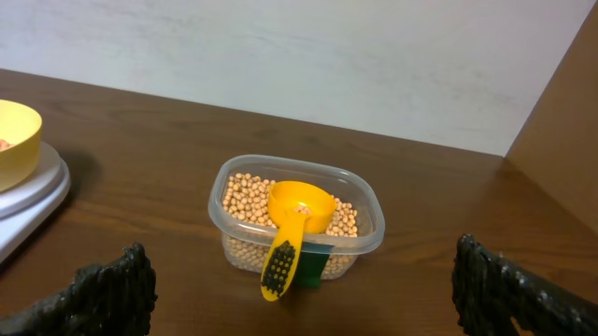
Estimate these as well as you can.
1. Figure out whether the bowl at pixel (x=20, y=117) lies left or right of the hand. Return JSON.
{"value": "left"}
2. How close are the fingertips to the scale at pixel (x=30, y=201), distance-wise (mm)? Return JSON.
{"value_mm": 291}
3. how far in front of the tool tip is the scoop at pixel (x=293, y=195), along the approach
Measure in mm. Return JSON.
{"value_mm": 202}
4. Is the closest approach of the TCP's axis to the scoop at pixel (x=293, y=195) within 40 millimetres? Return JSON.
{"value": false}
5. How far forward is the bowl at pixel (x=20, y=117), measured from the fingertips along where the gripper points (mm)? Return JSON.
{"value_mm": 212}
